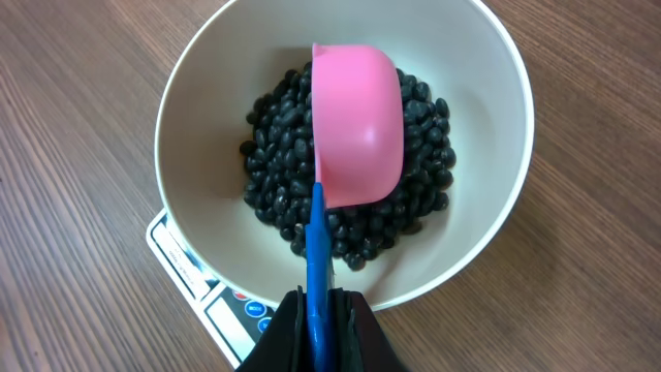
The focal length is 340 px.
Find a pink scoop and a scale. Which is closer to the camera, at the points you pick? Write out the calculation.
Pink scoop: at (356, 96), depth ≈ 12.8 cm
Scale: at (234, 318), depth ≈ 22.0 cm
Compare the depths: 12.8 < 22.0
Closer to the camera: pink scoop
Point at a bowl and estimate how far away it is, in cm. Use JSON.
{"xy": [444, 39], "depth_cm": 16.6}
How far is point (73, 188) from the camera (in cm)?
29.2
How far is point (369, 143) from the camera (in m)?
0.127
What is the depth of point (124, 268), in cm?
26.5
